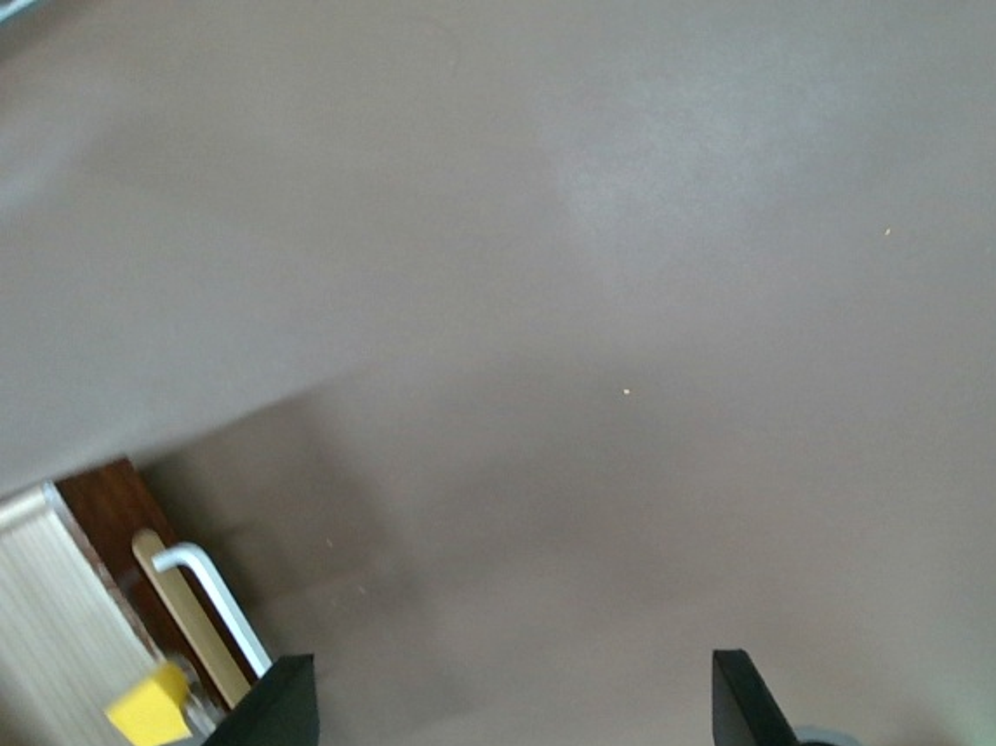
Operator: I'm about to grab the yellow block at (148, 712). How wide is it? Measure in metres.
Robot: 0.055m wide.
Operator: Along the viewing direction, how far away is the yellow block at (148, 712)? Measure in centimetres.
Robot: Its depth is about 48.3cm.
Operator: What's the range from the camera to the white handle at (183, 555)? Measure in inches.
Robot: I'd estimate 18.9in.
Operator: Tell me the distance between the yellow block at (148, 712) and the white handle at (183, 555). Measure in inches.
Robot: Around 4.6in.
